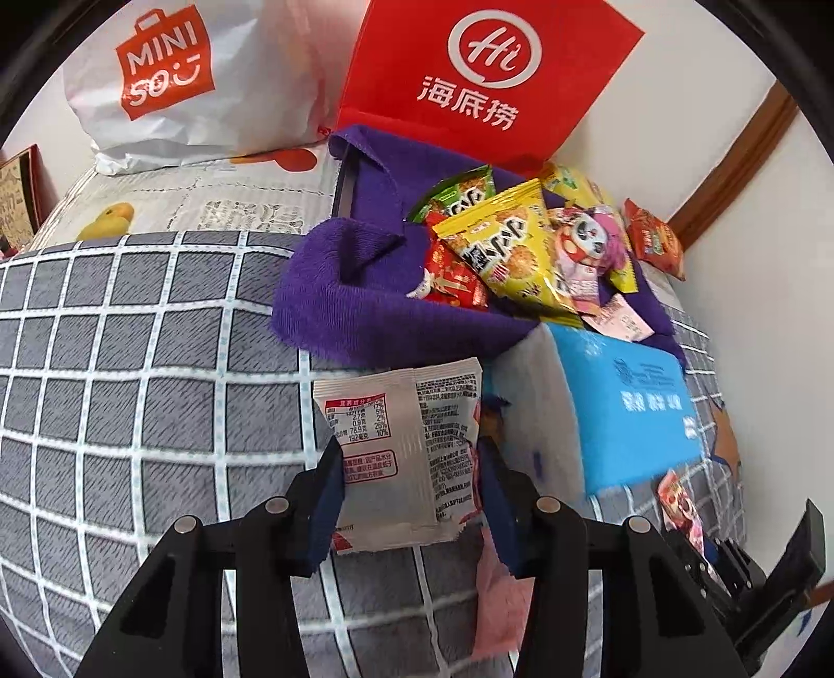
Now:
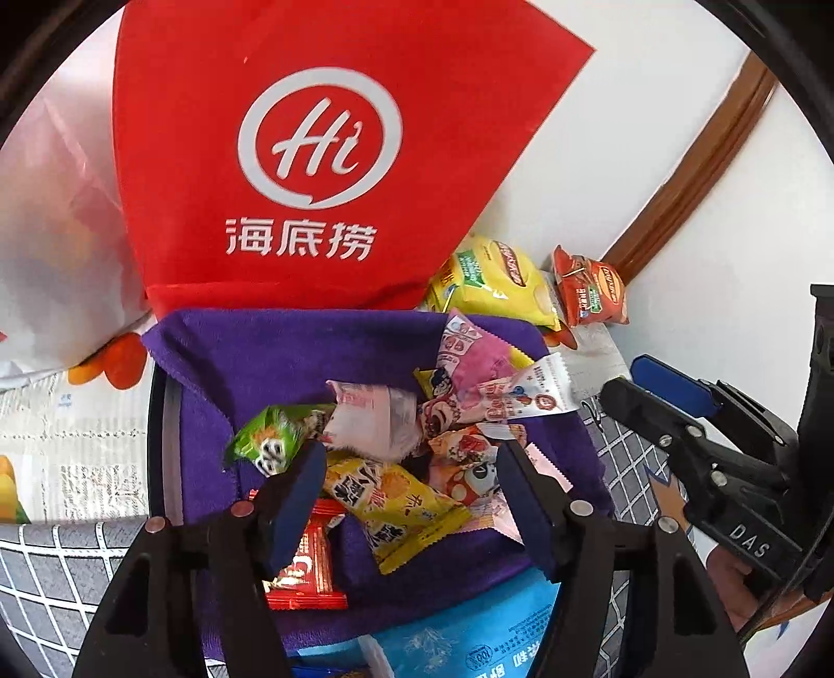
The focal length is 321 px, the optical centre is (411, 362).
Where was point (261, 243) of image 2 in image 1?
[443, 98]
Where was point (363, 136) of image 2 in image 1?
[520, 52]
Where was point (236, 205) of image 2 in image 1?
[434, 70]
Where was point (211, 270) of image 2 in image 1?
[398, 109]
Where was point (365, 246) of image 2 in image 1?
[509, 121]
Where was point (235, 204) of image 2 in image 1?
[434, 69]
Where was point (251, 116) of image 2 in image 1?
[462, 23]
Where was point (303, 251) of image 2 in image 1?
[468, 112]
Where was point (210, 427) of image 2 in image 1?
[383, 195]
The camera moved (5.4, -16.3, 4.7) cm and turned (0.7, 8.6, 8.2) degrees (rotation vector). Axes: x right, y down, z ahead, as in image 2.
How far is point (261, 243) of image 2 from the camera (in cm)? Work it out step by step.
In image 1: (443, 98)
Lens distortion: too large to triangulate
Depth by eye ≈ 17.1 cm
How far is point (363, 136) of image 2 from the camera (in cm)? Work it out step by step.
In image 1: (520, 52)
Lens distortion: too large to triangulate
Depth by eye ≈ 13.2 cm
